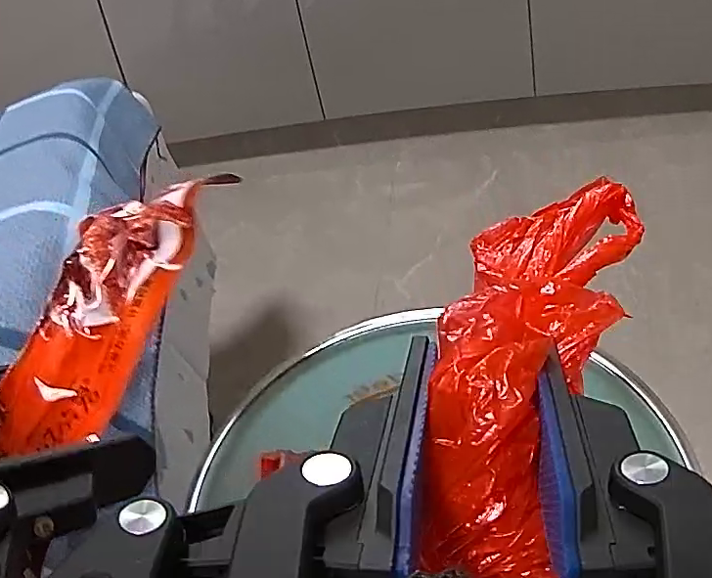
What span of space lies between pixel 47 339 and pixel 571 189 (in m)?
0.97

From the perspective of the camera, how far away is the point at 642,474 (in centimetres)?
7.4

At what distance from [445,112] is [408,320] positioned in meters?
0.95

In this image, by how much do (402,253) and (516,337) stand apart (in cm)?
86.0

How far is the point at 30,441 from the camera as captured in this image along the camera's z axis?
14.0 cm

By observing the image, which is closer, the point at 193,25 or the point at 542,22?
the point at 542,22

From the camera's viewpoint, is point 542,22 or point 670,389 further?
point 542,22

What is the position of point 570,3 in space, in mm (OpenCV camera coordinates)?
(375, -512, 949)

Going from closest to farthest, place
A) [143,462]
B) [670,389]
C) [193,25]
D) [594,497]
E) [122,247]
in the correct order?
[594,497], [143,462], [122,247], [670,389], [193,25]

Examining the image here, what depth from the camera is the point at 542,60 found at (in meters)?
1.04

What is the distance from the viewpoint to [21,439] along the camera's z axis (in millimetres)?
140

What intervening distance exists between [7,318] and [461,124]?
1.06 metres

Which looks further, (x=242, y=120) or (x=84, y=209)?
(x=242, y=120)

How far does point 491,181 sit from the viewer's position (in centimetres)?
106.2

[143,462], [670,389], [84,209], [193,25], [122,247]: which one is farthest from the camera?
[193,25]

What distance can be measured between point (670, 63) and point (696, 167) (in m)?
0.23

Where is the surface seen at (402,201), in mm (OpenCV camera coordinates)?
(83, -156, 1079)

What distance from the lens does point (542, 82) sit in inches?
42.22

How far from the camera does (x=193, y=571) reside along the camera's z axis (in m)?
0.07

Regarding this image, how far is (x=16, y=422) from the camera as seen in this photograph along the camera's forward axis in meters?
0.14

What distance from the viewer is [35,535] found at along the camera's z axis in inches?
4.05

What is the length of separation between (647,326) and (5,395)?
2.565 feet

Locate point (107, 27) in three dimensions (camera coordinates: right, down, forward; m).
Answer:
(-0.545, -0.514, 1.107)
